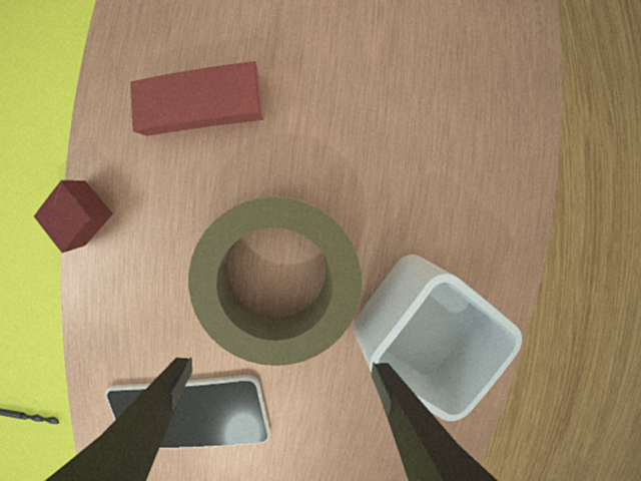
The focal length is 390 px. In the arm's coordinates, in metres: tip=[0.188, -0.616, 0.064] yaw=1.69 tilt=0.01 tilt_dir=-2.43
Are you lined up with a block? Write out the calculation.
Block: pixel (196, 99)
Where the gripper would land: (285, 275)
Error right in the picture ≈ -0.064 m
Error up in the picture ≈ 0.128 m
Picture right, in the arm's axes = (cos(yaw), sin(yaw)) = (cos(1.69), sin(1.69)) = (-0.119, 0.993)
Picture up, in the arm's axes = (-sin(yaw), cos(yaw)) = (-0.993, -0.119)
Move = error right × picture right + error up × picture up = -0.064 × (-0.119, 0.993) + 0.128 × (-0.993, -0.119) = (-0.119, -0.079) m
Target = tip + move = (0.188, -0.616) + (-0.119, -0.079) = (0.069, -0.695) m
Distance to move = √((-0.119)² + (-0.079)²) = 0.143 m
Lined up (within 0.02 m)? 0.143 ≥ 0.02, so no
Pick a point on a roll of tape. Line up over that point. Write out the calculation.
Roll of tape: pixel (257, 328)
Where the gripper would land: (285, 275)
Error right in the picture ≈ -0.019 m
Error up in the picture ≈ -0.032 m
Picture right, in the arm's axes = (cos(yaw), sin(yaw)) = (cos(1.69), sin(1.69)) = (-0.119, 0.993)
Picture up, in the arm's axes = (-sin(yaw), cos(yaw)) = (-0.993, -0.119)
Move = error right × picture right + error up × picture up = -0.019 × (-0.119, 0.993) + (-0.032) × (-0.993, -0.119) = (0.034, -0.015) m
Target = tip + move = (0.188, -0.616) + (0.034, -0.015) = (0.222, -0.631) m
Distance to move = √(0.034² + (-0.015)²) = 0.037 m
Lined up before moving (within 0.02 m)? 0.037 ≥ 0.02, so no
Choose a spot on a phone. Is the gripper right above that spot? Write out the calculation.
Phone: pixel (207, 412)
Where the gripper would land: (285, 275)
Error right in the picture ≈ -0.064 m
Error up in the picture ≈ -0.122 m
Picture right, in the arm's axes = (cos(yaw), sin(yaw)) = (cos(1.69), sin(1.69)) = (-0.119, 0.993)
Picture up, in the arm's axes = (-sin(yaw), cos(yaw)) = (-0.993, -0.119)
Move = error right × picture right + error up × picture up = -0.064 × (-0.119, 0.993) + (-0.122) × (-0.993, -0.119) = (0.129, -0.049) m
Target = tip + move = (0.188, -0.616) + (0.129, -0.049) = (0.317, -0.665) m
Distance to move = √(0.129² + (-0.049)²) = 0.138 m
Lined up (within 0.02 m)? 0.138 ≥ 0.02, so no
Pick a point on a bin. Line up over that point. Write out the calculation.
Bin: pixel (437, 337)
Where the gripper would land: (285, 275)
Error right in the picture ≈ 0.128 m
Error up in the picture ≈ -0.050 m
Picture right, in the arm's axes = (cos(yaw), sin(yaw)) = (cos(1.69), sin(1.69)) = (-0.119, 0.993)
Picture up, in the arm's axes = (-sin(yaw), cos(yaw)) = (-0.993, -0.119)
Move = error right × picture right + error up × picture up = 0.128 × (-0.119, 0.993) + (-0.050) × (-0.993, -0.119) = (0.034, 0.133) m
Target = tip + move = (0.188, -0.616) + (0.034, 0.133) = (0.222, -0.483) m
Distance to move = √(0.034² + 0.133²) = 0.137 m
Lined up before moving (within 0.02 m)? 0.137 ≥ 0.02, so no
